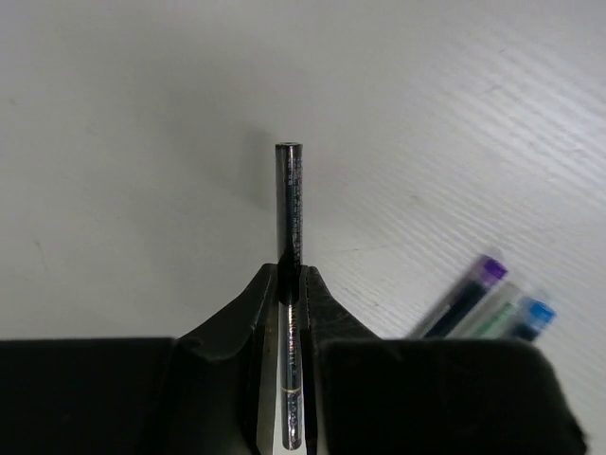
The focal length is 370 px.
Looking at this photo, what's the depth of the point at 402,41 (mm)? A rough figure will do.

Close to 144 mm.

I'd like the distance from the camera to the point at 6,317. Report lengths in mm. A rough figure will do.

It's roughly 225 mm from the lens.

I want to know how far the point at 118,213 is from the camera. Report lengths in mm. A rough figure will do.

Looks like 190 mm.

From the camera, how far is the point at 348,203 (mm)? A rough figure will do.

That's 168 mm.

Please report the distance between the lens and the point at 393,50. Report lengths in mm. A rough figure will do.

About 146 mm.

